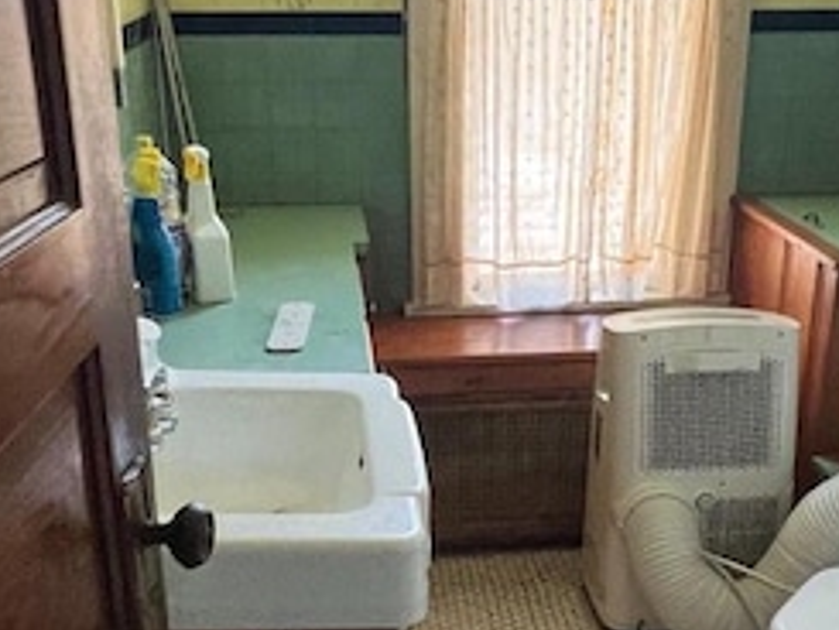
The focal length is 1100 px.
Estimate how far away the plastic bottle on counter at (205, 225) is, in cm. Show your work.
Edges: (198, 144), (215, 306)
Real size ≈ 27.3 cm
Size in pixels = √((215 - 198)² + (306 - 144)²) = 163 px
Depth = focal length · real size / size in pixels = 1100 · 27.3 / 163 = 184.2 cm
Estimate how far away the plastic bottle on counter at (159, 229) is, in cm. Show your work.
Edges: (145, 136), (164, 320)
Real size ≈ 29.2 cm
Size in pixels = √((164 - 145)² + (320 - 136)²) = 185 px
Depth = focal length · real size / size in pixels = 1100 · 29.2 / 185 = 173.6 cm
